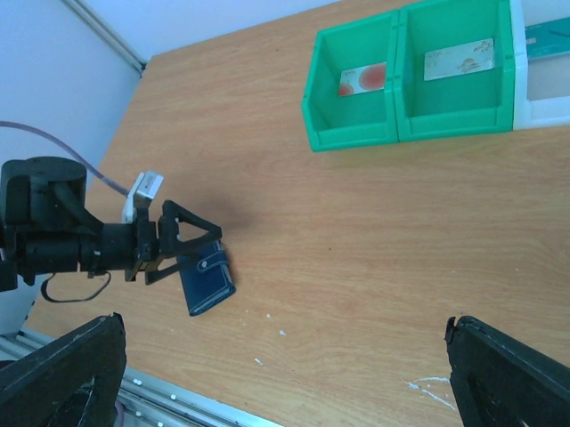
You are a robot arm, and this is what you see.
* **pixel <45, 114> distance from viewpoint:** 77.0 centimeters.
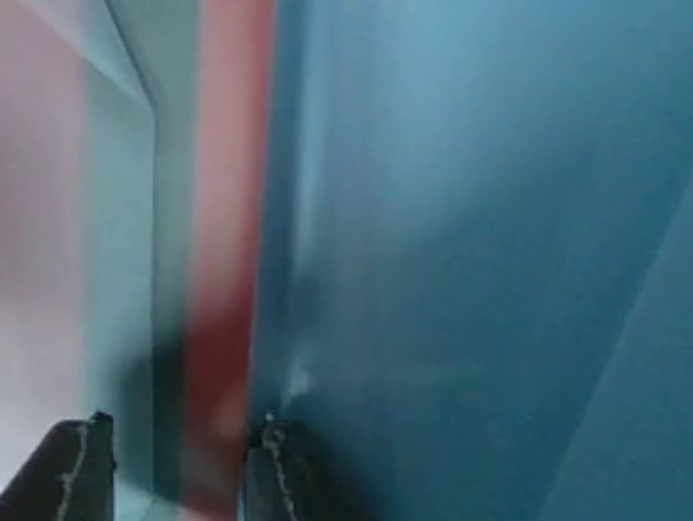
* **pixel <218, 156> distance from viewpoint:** 8.7 centimeters.
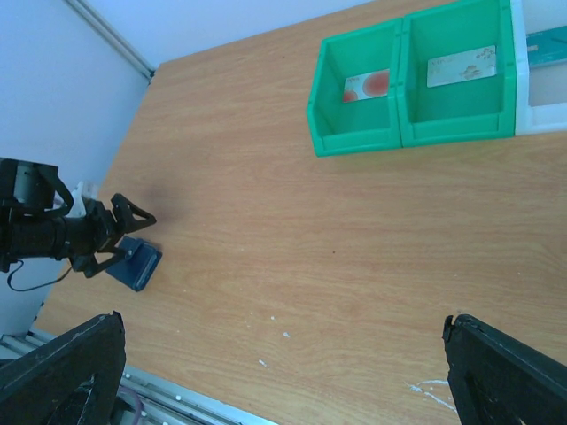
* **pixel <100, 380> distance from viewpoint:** 8.4 centimeters.
